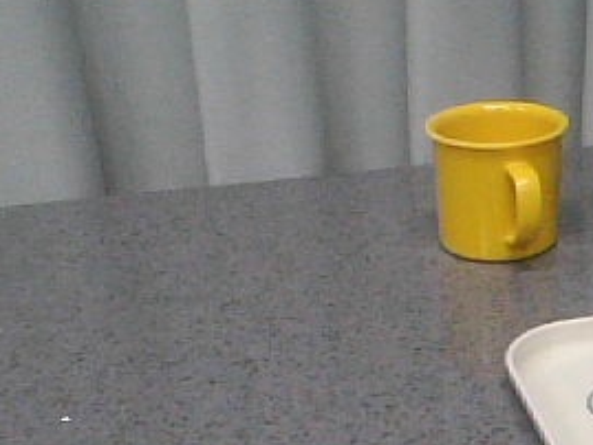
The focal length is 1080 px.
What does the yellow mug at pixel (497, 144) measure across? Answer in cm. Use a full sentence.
Measured across, the yellow mug at pixel (497, 144) comes to 6.6 centimetres.
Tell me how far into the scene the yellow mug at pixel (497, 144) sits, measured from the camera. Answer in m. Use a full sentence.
The camera sees the yellow mug at pixel (497, 144) at a depth of 0.550 metres.
